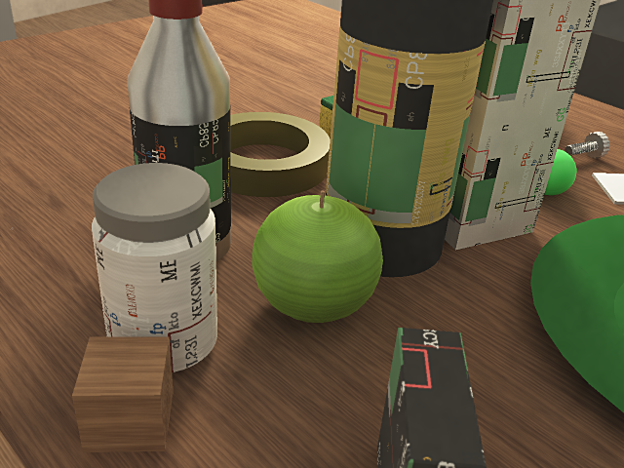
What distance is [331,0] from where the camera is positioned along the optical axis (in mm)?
4004

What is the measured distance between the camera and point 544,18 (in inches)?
16.14

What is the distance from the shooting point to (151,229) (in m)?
0.315

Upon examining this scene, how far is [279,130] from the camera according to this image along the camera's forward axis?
60.5 centimetres

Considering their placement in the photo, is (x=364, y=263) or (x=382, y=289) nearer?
(x=364, y=263)

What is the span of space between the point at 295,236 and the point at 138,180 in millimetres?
90

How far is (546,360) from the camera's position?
40.0 centimetres

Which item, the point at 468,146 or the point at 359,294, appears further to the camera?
the point at 468,146

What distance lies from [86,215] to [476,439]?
1.151 feet

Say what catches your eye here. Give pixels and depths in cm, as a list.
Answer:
- jar [158,257]: 32.2 cm

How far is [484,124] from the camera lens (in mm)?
436

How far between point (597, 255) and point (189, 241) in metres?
0.300

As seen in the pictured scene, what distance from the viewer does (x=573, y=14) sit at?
418mm

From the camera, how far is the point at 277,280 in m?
0.379

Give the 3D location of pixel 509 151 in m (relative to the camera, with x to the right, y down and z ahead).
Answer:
(0.134, -0.056, 0.459)

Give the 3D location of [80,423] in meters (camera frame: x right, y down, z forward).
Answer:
(-0.108, 0.088, 0.314)

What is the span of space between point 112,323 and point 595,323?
0.938 feet

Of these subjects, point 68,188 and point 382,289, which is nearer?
point 382,289
